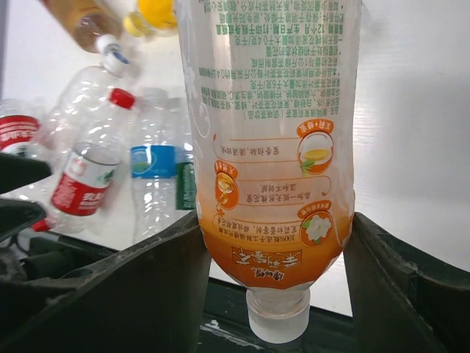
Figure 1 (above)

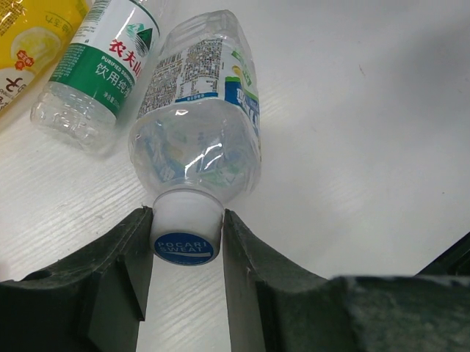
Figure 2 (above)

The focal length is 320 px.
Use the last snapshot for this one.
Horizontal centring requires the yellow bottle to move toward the right.
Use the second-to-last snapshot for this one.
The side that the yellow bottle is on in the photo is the left.
